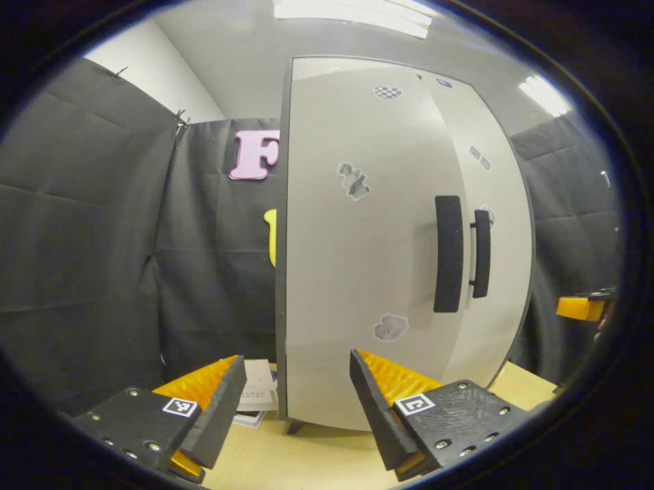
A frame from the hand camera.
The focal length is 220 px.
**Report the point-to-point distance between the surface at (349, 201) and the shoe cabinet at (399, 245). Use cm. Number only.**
10.6

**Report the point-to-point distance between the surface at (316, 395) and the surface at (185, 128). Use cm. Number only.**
163.5

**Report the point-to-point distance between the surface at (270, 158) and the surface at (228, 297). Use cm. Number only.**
82.9

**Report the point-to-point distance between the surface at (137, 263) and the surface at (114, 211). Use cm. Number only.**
29.3

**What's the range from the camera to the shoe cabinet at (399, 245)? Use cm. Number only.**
31.8

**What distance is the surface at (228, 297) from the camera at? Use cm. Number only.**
87.3

